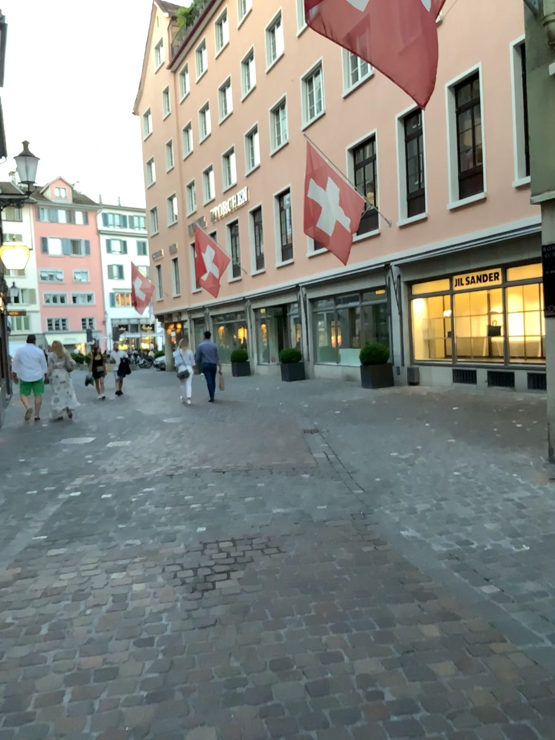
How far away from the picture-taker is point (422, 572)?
3.43 metres

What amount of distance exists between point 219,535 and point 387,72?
3.65 metres

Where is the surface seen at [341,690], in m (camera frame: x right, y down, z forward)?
(0.24, 1.21, 2.29)

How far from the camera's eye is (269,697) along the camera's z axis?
7.47ft

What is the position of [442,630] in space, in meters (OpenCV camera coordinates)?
(0.73, 1.18, 2.74)

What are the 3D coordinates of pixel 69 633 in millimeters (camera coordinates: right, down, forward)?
(-962, 1261, 2887)

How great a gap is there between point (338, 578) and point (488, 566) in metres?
0.85

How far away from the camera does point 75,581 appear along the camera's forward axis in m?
3.52

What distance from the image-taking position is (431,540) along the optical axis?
3.94 m

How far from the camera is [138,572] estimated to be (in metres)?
3.59

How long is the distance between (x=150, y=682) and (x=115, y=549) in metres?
1.70

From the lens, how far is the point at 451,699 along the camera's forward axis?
2.21 meters

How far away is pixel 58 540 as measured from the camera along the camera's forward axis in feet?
14.0

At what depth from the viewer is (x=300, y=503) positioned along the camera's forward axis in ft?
16.2

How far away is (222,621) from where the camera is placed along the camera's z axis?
9.53 ft
